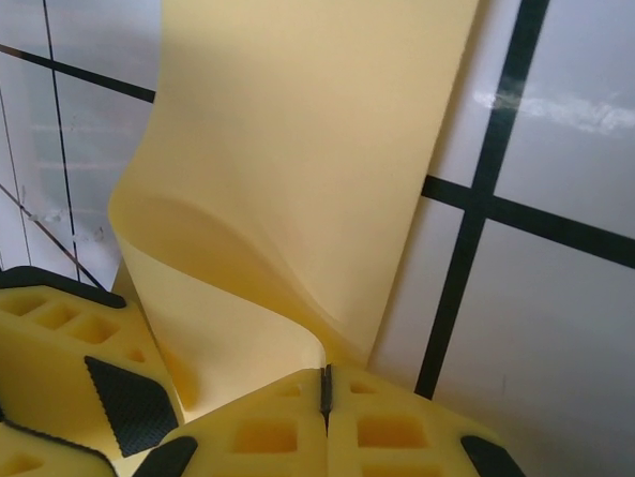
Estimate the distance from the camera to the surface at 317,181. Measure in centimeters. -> That's 9.4 cm.
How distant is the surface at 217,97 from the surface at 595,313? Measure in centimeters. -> Estimated: 9.6 cm.
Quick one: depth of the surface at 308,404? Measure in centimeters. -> The depth is 7.4 cm.
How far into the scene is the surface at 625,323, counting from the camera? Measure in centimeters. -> Maybe 6.0 cm.
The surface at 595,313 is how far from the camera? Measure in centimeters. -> It's roughly 6.2 cm from the lens.
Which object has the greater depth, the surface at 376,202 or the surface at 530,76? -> The surface at 376,202, it's more distant.
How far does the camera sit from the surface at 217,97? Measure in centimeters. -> About 11.1 cm.
